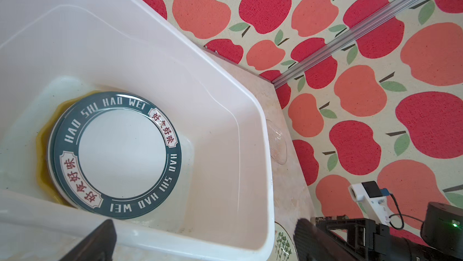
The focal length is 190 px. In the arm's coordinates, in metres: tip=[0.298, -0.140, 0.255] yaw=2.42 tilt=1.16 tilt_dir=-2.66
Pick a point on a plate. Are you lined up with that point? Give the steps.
Plate: at (113, 156)
Where the gripper would land if lowered straight down: (152, 232)
Error right in the image ≈ -0.011 m
Error up in the image ≈ 0.097 m
Image right, in the arm's axes = (cos(yaw), sin(yaw)) = (cos(2.42), sin(2.42)) = (-0.751, 0.661)
Image up, in the arm's axes = (-sin(yaw), cos(yaw)) = (-0.661, -0.751)
Move = error right × image right + error up × image up = -0.011 × (-0.751, 0.661) + 0.097 × (-0.661, -0.751) = (-0.056, -0.080) m
New position = tip + move = (0.298, -0.140) + (-0.056, -0.080) = (0.242, -0.220) m
Distance to move = √((-0.056)² + (-0.080)²) = 0.098 m
Lined up (within 0.02 m)? 0.098 ≥ 0.02, so no
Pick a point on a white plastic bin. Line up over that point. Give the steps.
White plastic bin: at (51, 33)
Where the gripper would land if lowered straight down: (152, 232)
Error right in the image ≈ -0.125 m
Error up in the image ≈ 0.191 m
Image right, in the arm's axes = (cos(yaw), sin(yaw)) = (cos(2.42), sin(2.42)) = (-0.751, 0.661)
Image up, in the arm's axes = (-sin(yaw), cos(yaw)) = (-0.661, -0.751)
Move = error right × image right + error up × image up = -0.125 × (-0.751, 0.661) + 0.191 × (-0.661, -0.751) = (-0.032, -0.226) m
New position = tip + move = (0.298, -0.140) + (-0.032, -0.226) = (0.266, -0.366) m
Distance to move = √((-0.032)² + (-0.226)²) = 0.228 m
Lined up to begin with (within 0.02 m)? 0.228 ≥ 0.02, so no
